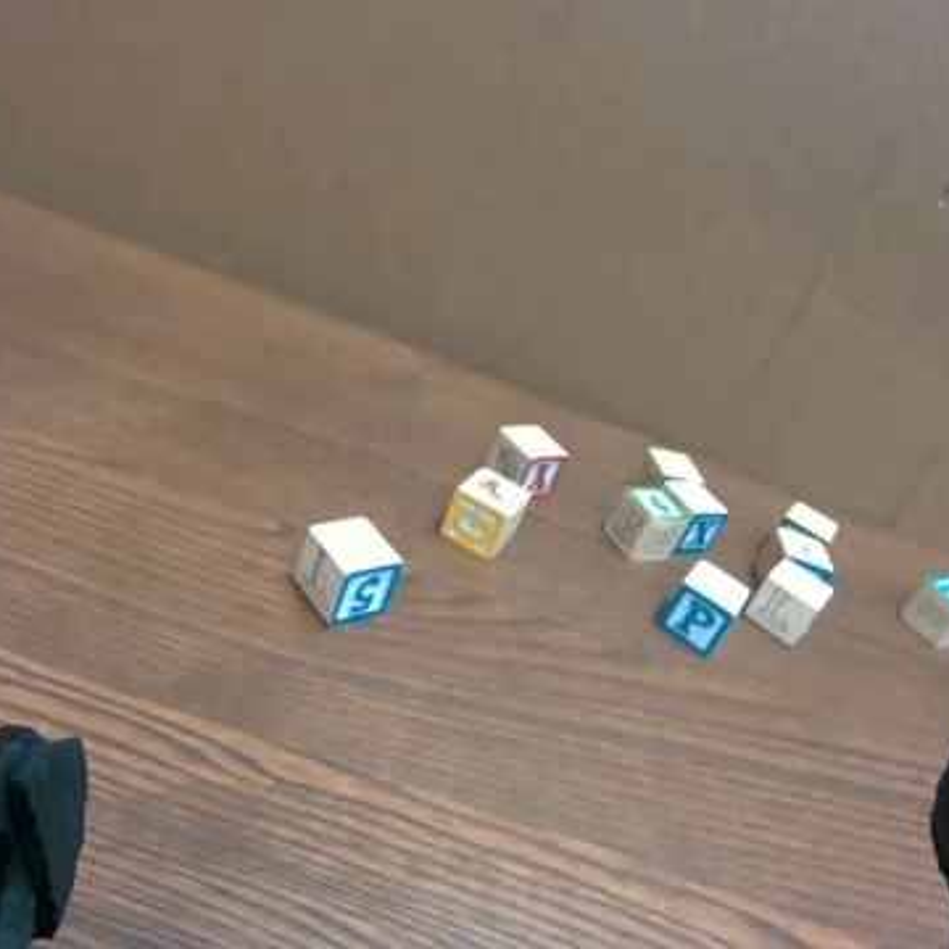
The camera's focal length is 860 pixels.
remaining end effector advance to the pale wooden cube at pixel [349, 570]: 0.218 m
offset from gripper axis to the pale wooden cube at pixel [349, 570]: left: 0.050 m; down: 0.111 m
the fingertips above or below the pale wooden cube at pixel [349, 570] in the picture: below
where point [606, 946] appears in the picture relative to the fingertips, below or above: below
